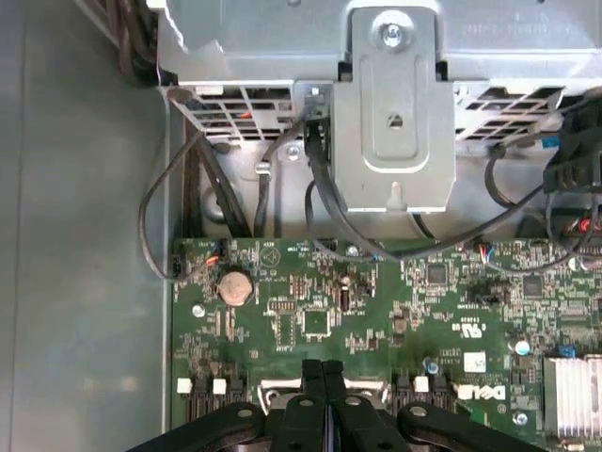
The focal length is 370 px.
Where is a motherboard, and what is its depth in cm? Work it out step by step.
Location: (467, 338)
Edge pixels: (172, 327), (595, 353)
Apparent size = √((595 - 172)² + (353 - 327)²) = 424 px
Physical size ≈ 25.7 cm
Depth = focal length × physical size / apparent size = 370 × 25.7 / 424 = 22.4 cm
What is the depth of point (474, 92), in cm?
16.2
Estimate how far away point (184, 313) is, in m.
0.230
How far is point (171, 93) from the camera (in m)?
0.162
